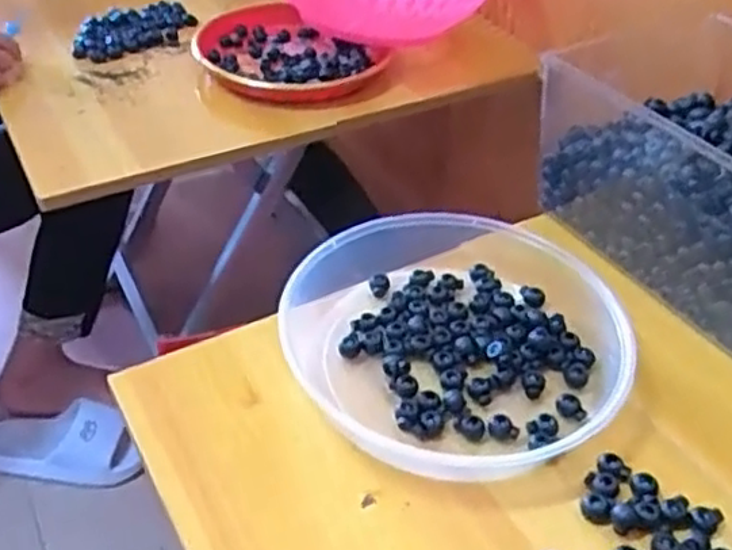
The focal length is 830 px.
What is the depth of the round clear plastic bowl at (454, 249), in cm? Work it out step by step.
Opposite edges: (279, 346), (638, 346)
Real span ≈ 24.6 cm
Span in the image = 638 - 279 = 359 px
Depth = focal length · real span / span in the image = 830 · 24.6 / 359 = 56.9 cm
